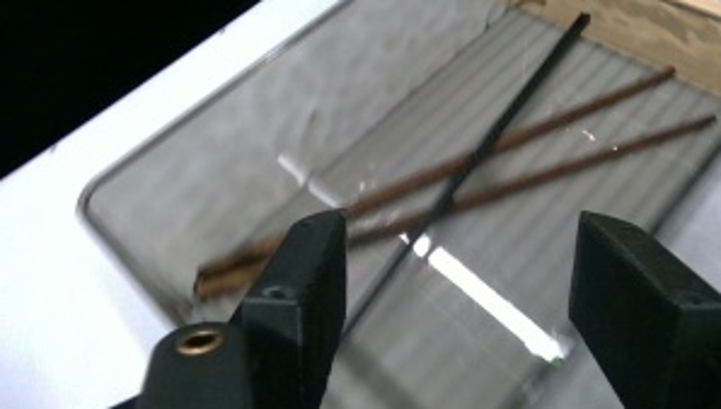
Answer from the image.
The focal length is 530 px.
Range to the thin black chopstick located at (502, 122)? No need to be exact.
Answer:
25 cm
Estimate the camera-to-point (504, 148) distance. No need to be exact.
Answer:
25 cm
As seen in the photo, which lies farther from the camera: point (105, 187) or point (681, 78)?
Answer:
point (681, 78)
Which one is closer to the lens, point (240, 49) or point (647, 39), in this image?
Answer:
point (647, 39)
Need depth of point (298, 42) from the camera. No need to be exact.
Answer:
22 cm
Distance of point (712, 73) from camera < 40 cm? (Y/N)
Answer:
Y
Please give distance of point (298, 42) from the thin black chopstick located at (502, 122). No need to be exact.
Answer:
10 cm
